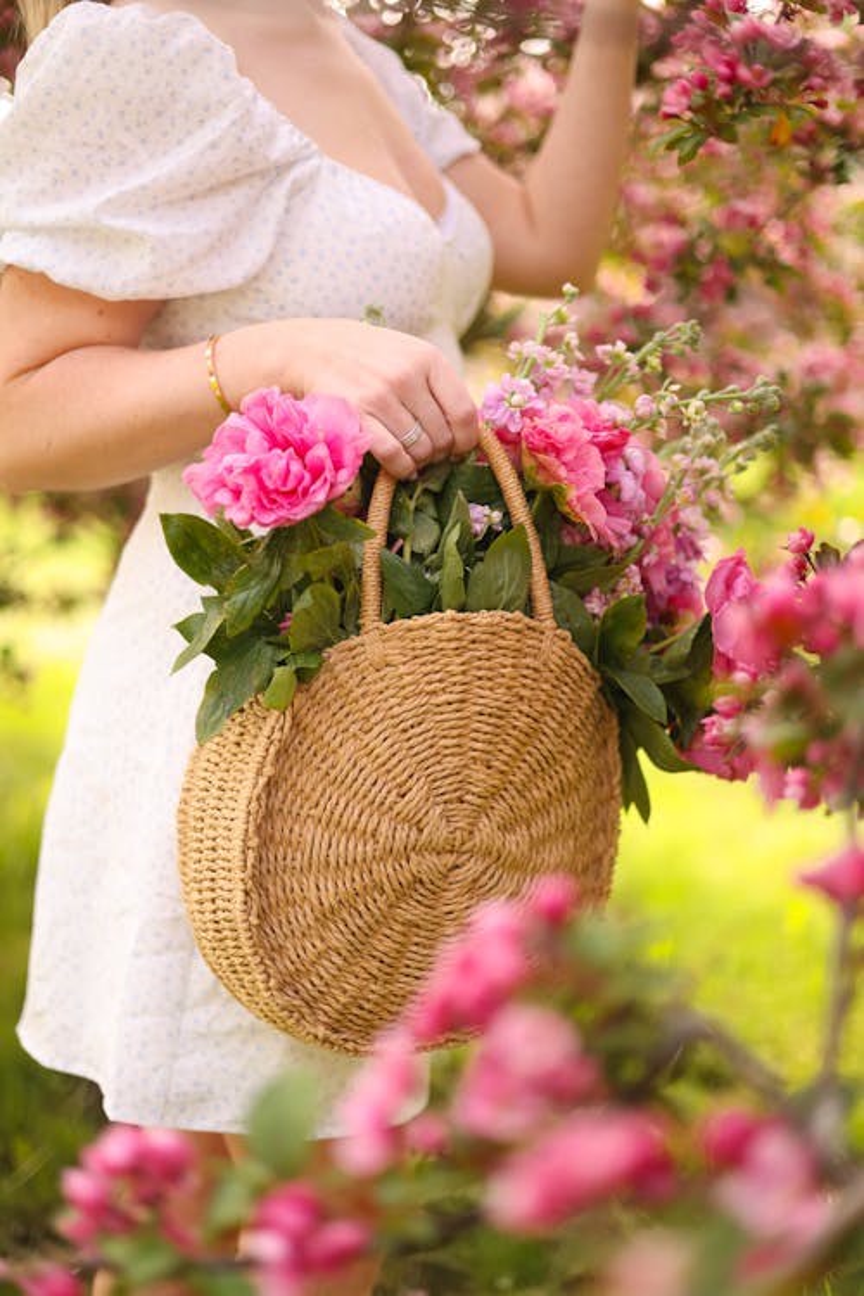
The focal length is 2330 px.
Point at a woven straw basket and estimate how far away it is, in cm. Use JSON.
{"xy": [396, 802], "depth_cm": 159.6}
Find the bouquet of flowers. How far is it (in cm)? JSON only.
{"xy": [463, 538], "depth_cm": 162.3}
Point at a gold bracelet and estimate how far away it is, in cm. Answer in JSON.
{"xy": [213, 374], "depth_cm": 170.5}
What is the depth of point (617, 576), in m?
1.686
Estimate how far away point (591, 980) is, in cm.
108.7
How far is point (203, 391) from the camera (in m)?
1.710
